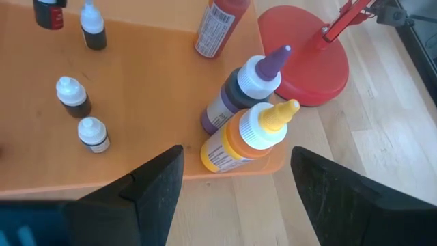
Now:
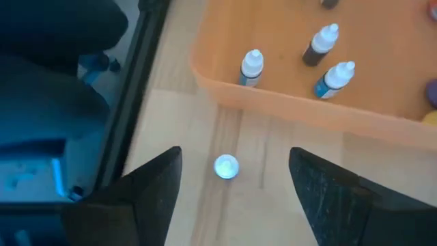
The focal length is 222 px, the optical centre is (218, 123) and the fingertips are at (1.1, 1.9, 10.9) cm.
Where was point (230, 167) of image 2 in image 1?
out of view
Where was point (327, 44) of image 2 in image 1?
[69, 97]
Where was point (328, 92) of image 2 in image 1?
[94, 148]
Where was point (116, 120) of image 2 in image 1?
out of view
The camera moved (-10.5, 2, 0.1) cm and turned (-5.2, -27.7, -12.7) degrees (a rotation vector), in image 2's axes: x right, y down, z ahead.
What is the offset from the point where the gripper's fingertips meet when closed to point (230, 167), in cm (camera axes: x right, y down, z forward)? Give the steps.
Same point in image 1: out of view, so can't triangulate
Depth by eye ≈ 15.9 cm
Right of the camera = (x − centre x) × depth / focal length = (230 − 218) × 15.9 / 222 = 0.9 cm
Down from the camera = (y − centre y) × depth / focal length = (167 − 123) × 15.9 / 222 = 3.2 cm
From the fingertips = (right, down, depth) − fingertips = (0.9, 3.2, 15.9) − (1.1, 1.9, 10.9) = (-0.2, 1.3, 5.0) cm
If I closed now, would that point be between the fingertips? no
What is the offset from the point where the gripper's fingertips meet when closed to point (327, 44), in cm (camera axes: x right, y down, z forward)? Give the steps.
Same point in image 1: (69, 97)
Lens distortion: small
Without the rotation = (69, 97) rotated by (5.2, 27.7, 12.7) degrees = (202, 65)
Disparity in x = 202 − 327 = -125 px
Pixels from centre = 202 − 218 = -16 px
Depth = (focal length × move right − pixels from centre × move ahead) / disparity = (222 × (-10.5) − (-16) × 0.1) / (-125) = (-2331 − (-1.6)) / (-125) = -2329.4 / (-125) = 18.6 cm
Right of the camera = (x − centre x) × depth / focal length = (327 − 218) × 18.6 / 222 = 9.1 cm
Down from the camera = (y − centre y) × depth / focal length = (44 − 123) × 18.6 / 222 = -6.6 cm
From the fingertips = (right, down, depth) − fingertips = (9.1, -6.6, 18.6) − (1.1, 1.9, 10.9) = (8.0, -8.5, 7.7) cm
If I closed now, would that point be between the fingertips? no
